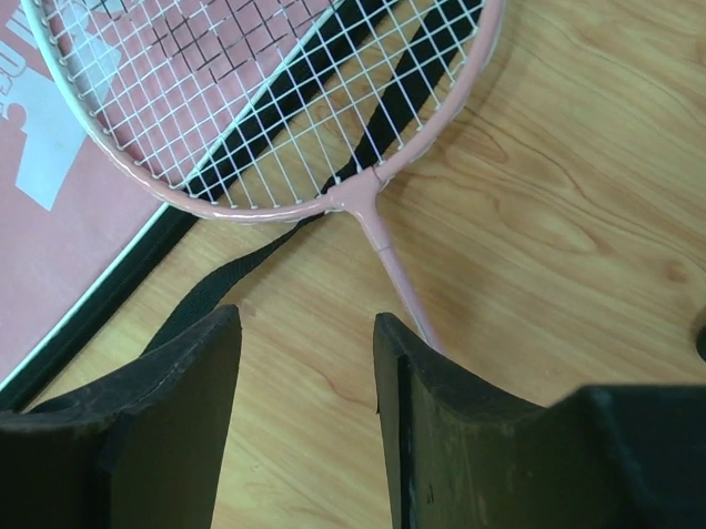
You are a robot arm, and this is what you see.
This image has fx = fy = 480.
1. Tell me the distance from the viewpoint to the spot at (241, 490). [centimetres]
24.4
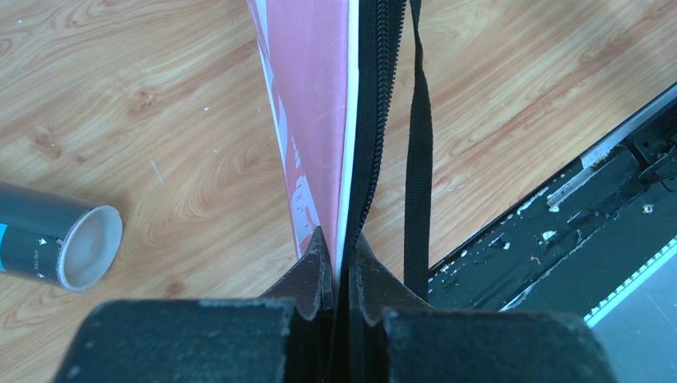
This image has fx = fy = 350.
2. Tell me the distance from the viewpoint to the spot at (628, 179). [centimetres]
34.3
